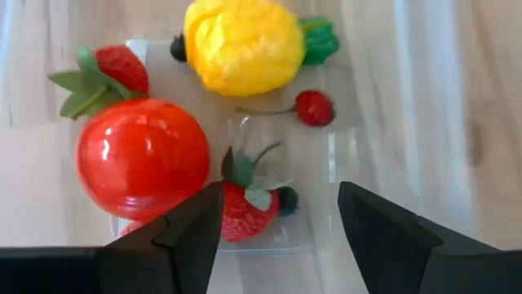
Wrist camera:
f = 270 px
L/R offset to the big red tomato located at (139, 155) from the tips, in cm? 5.8 centimeters to the left
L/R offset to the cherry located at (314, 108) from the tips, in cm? 1.8 centimeters to the right
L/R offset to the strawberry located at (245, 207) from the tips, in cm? 1.9 centimeters to the left
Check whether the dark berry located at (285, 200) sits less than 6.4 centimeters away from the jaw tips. yep
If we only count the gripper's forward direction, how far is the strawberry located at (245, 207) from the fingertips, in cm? approximately 1.6 centimeters
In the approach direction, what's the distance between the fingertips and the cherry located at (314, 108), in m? approximately 0.050 meters
